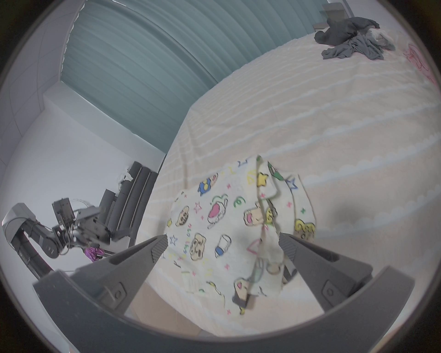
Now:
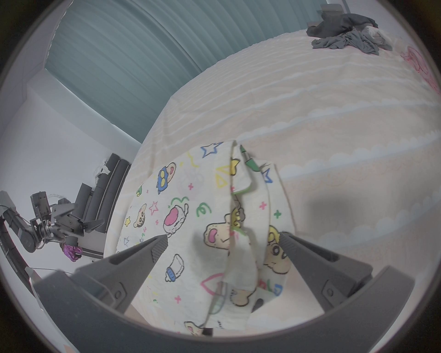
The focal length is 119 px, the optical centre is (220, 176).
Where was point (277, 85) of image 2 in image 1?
[296, 103]
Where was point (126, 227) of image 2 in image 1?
[169, 228]
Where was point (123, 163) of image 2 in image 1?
[145, 171]
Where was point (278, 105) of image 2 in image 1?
[298, 124]
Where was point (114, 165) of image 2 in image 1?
[136, 172]
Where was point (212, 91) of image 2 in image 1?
[235, 105]
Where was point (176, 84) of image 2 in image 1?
[194, 95]
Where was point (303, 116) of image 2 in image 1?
[319, 134]
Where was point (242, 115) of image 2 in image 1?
[268, 132]
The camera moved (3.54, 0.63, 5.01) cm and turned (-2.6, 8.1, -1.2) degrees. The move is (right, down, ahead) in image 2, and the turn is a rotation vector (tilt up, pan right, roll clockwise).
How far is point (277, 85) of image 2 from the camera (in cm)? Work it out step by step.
Match in image 1: (296, 103)
Lens distortion: too large to triangulate
Depth ≈ 20.2 cm
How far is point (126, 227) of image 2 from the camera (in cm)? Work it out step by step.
Match in image 1: (169, 228)
Lens distortion: too large to triangulate
Depth ≈ 20.0 cm
